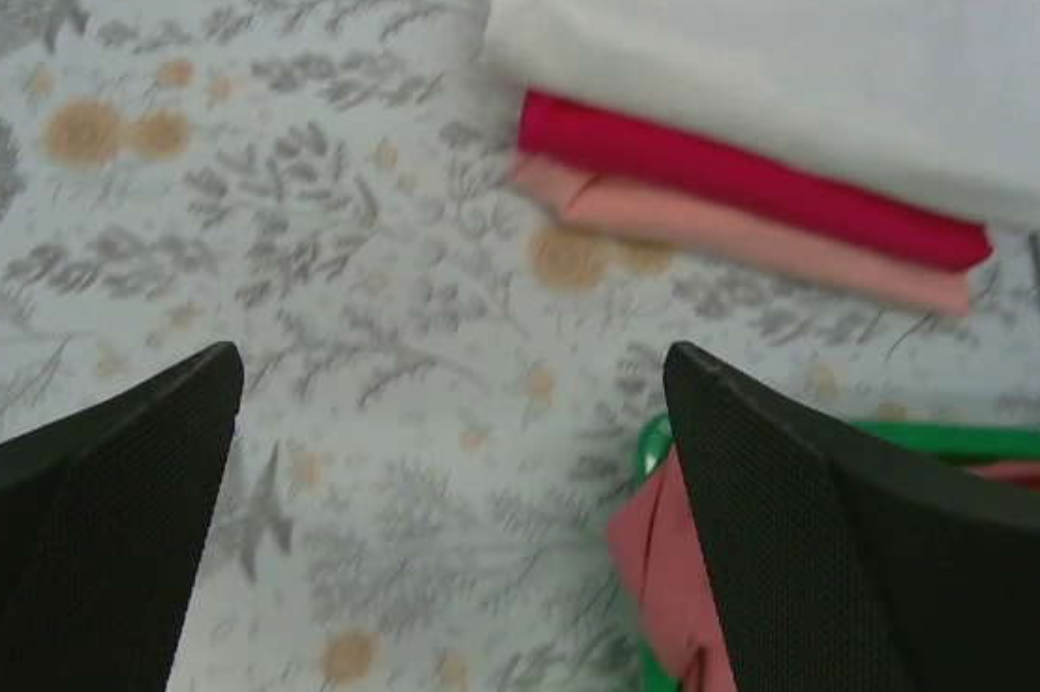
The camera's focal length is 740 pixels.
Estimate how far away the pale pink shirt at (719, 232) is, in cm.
36.4
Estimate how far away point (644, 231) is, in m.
0.36
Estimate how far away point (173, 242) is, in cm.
37.0
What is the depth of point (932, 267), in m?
0.35
